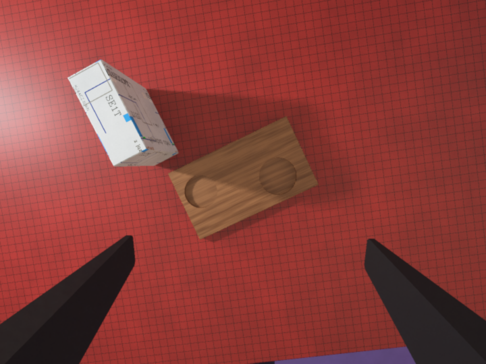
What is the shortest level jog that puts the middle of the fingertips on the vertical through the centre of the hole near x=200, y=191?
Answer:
0.06 m
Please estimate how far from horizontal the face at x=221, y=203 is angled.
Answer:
0°
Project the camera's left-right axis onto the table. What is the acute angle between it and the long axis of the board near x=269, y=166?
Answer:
26°
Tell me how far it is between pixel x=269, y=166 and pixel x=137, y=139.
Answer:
0.16 m
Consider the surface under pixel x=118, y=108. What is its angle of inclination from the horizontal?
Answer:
0°
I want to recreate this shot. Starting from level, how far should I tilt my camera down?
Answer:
86°
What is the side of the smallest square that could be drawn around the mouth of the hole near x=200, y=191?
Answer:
0.04 m
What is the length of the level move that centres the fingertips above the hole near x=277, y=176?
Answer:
0.03 m
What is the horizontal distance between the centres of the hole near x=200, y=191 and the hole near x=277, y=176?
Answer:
0.09 m
